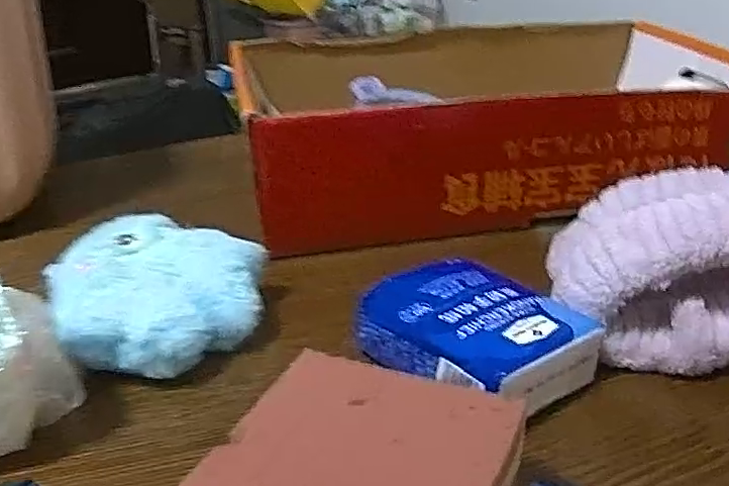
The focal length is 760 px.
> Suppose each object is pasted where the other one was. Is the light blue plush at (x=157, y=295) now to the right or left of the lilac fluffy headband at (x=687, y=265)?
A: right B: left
A
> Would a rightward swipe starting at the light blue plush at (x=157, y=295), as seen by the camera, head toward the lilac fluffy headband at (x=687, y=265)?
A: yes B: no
A
